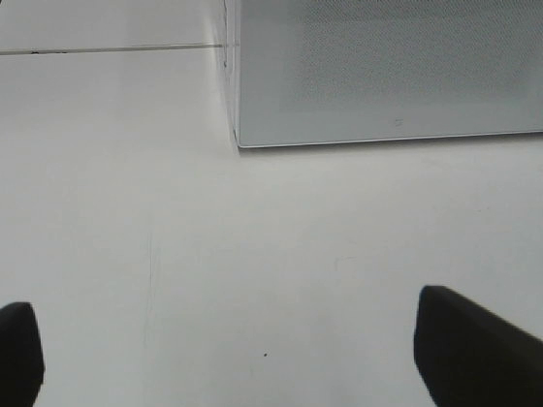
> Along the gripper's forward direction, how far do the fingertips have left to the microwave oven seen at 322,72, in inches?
15.0 in in the pointing direction.
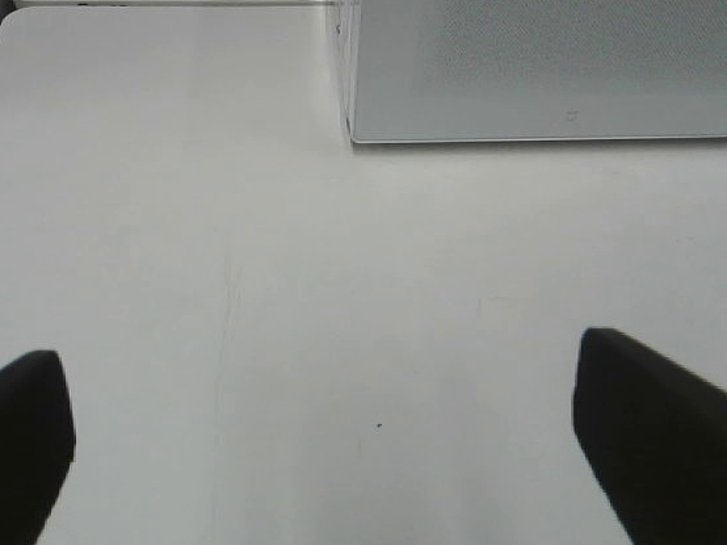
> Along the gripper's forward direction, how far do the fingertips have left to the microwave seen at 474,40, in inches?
14.8 in in the pointing direction.
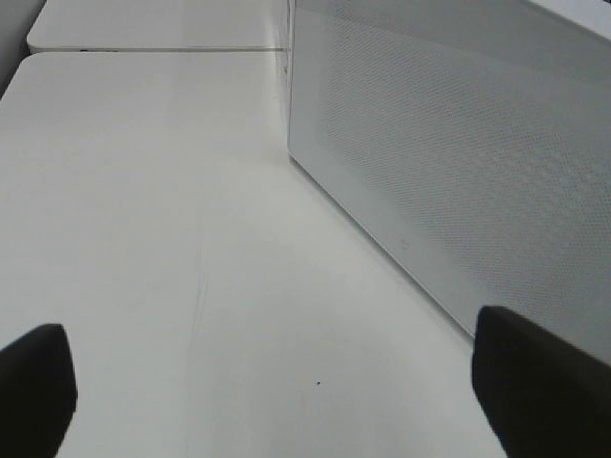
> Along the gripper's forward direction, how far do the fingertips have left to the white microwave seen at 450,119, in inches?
9.0 in in the pointing direction.
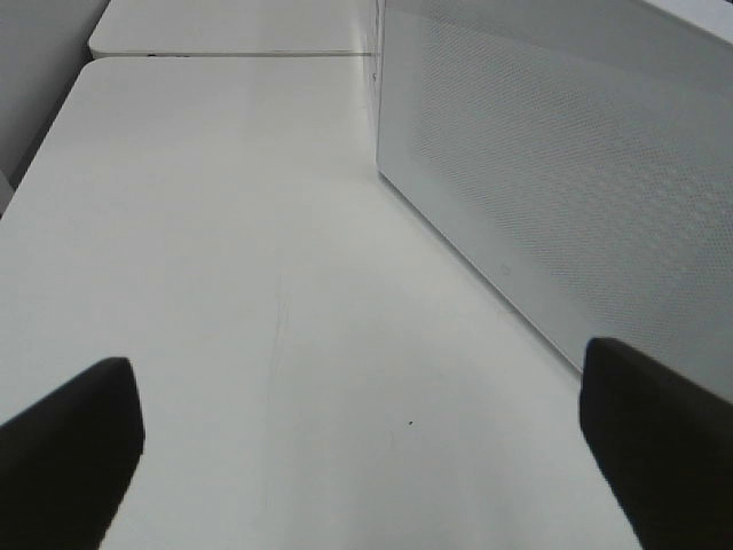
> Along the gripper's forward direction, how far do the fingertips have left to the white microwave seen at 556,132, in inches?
9.0 in in the pointing direction.
